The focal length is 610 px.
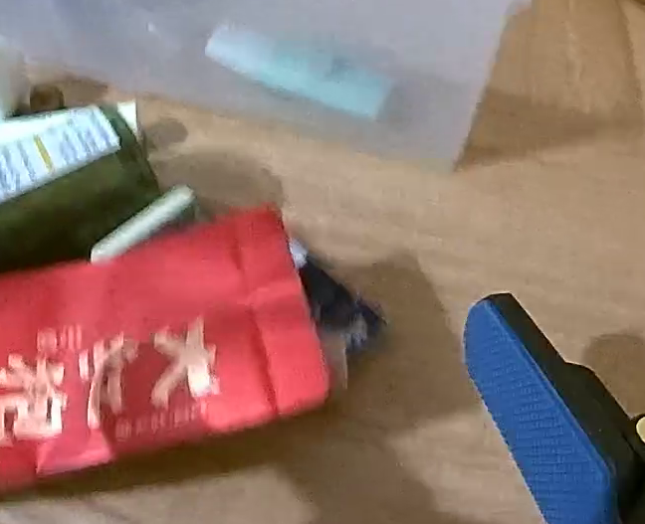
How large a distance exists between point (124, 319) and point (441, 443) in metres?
0.09

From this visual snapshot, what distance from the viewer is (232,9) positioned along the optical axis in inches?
6.85

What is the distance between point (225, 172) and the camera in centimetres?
20.6

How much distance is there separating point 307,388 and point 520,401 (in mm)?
44

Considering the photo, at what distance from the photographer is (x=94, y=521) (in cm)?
14.1

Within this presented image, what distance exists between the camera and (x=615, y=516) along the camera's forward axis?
67mm

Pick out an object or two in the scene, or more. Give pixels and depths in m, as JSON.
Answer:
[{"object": "red packet", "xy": [128, 369], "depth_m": 0.131}]

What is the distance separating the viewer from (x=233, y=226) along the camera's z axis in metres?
0.15

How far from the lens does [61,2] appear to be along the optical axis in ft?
0.62

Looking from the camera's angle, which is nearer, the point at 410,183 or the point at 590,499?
the point at 590,499

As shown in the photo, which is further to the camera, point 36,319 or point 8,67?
point 8,67

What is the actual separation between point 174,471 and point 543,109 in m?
0.19

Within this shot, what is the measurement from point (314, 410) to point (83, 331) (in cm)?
6.4

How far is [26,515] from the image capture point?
0.458 feet

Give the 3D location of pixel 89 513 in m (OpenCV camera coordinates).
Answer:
(-0.056, 0.068, 0.143)

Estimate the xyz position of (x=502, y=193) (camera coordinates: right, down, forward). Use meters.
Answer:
(0.062, -0.022, 0.206)

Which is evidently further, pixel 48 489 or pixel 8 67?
pixel 8 67

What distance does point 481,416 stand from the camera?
164 mm
